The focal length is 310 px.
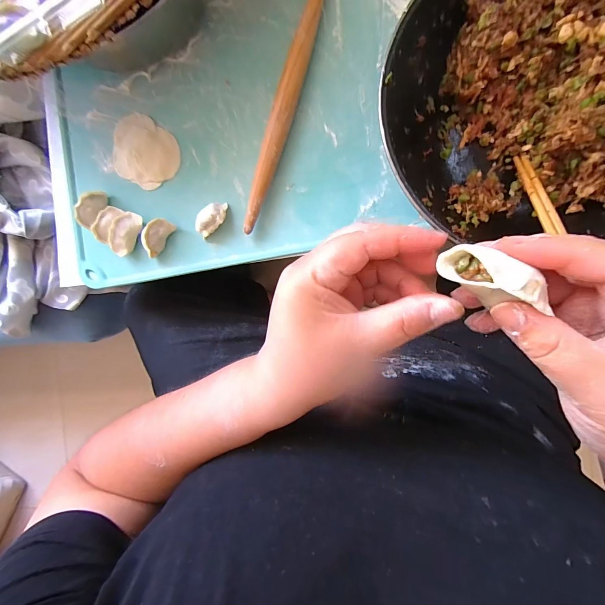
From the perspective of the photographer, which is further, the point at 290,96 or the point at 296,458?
the point at 290,96

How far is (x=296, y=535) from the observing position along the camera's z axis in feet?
0.478

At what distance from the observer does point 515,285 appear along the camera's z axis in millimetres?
129

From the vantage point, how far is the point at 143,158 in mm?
396

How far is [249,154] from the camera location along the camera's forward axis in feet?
1.279

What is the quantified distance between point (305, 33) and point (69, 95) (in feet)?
1.080

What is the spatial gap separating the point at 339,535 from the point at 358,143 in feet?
1.240

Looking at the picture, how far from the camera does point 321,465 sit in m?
0.173

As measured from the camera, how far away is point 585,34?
271mm

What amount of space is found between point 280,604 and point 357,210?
346 millimetres

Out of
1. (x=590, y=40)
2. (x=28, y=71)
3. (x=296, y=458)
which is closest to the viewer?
(x=296, y=458)

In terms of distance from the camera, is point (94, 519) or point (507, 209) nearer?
point (94, 519)

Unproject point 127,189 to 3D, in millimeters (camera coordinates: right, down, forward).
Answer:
(-233, -150, 413)

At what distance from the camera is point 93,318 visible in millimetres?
636

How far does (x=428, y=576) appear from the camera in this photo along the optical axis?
137mm

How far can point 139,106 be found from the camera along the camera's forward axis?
0.406 m

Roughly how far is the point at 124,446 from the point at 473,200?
39.5 cm

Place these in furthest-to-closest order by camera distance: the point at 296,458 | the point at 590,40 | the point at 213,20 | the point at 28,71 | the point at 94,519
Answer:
the point at 213,20 > the point at 28,71 > the point at 590,40 > the point at 94,519 > the point at 296,458

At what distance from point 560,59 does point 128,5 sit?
408mm

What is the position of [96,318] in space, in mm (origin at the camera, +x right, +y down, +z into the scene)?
(-423, 33, 638)

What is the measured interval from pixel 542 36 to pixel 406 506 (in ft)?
1.337

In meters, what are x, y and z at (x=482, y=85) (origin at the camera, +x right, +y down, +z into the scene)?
(0.183, -0.220, 0.315)

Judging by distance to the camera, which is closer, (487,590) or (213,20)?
(487,590)
